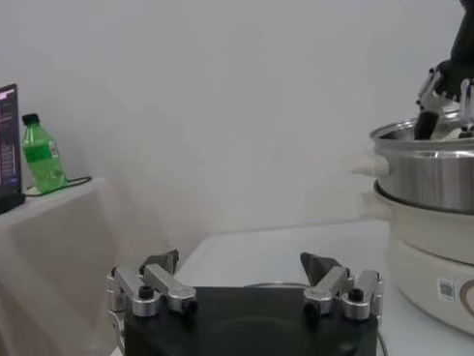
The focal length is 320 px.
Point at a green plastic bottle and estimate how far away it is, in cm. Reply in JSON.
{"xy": [42, 159], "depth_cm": 66.5}
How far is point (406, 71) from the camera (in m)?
0.616
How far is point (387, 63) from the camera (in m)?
0.623
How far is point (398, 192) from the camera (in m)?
0.381
